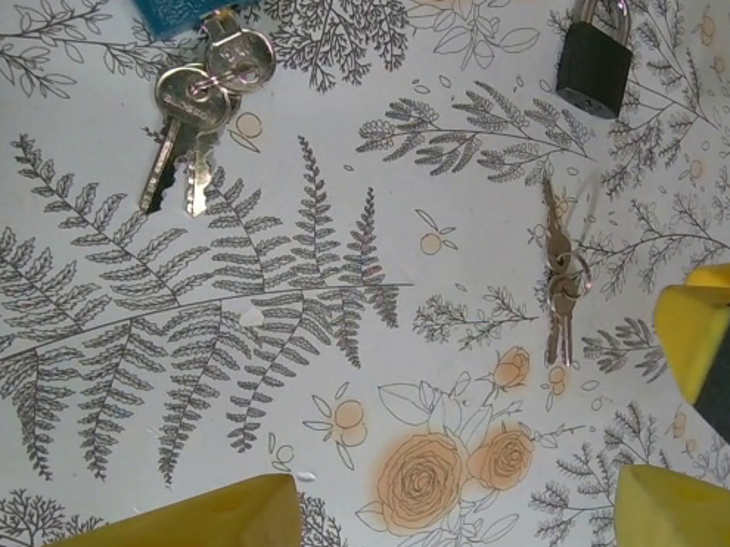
Looking at this wrist camera image, in which direction, left or right, would the black padlock have to be shifted to sit in line with the gripper? Answer in JSON.

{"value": "left"}

To bring the key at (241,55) to the black padlock, is the motion to the right or to the left in the image? Answer in JSON.

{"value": "right"}

Quick one: down or up in the image to get the gripper clear of the black padlock? Answer in JSON.

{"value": "down"}

